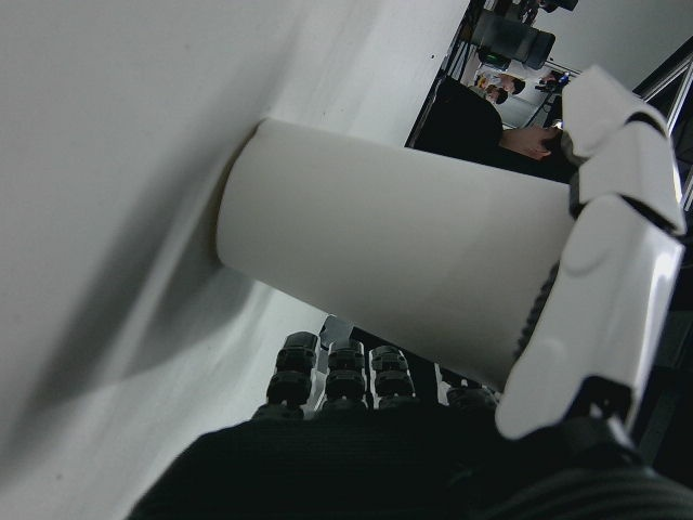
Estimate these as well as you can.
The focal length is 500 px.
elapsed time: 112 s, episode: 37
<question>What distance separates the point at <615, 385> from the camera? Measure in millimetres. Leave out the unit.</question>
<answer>79</answer>
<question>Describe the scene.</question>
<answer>A robot hand with jointed fingers is around a smooth, pale, cylindrical object that may be a cup, beside a plain light surface. The view is tilted and dim. People, one in dark clothing, can be seen in the background.</answer>
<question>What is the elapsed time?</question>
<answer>112 s</answer>
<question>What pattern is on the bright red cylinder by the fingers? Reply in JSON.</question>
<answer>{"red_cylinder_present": false, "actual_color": "white", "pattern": "none visible"}</answer>
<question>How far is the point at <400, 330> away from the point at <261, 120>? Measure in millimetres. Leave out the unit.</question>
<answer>81</answer>
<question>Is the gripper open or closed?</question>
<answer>The robot hand looks partly closed, with its fingers curled around an object.</answer>
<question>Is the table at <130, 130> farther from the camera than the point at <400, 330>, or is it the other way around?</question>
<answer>point at <400, 330></answer>
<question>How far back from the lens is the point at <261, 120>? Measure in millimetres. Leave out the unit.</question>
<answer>162</answer>
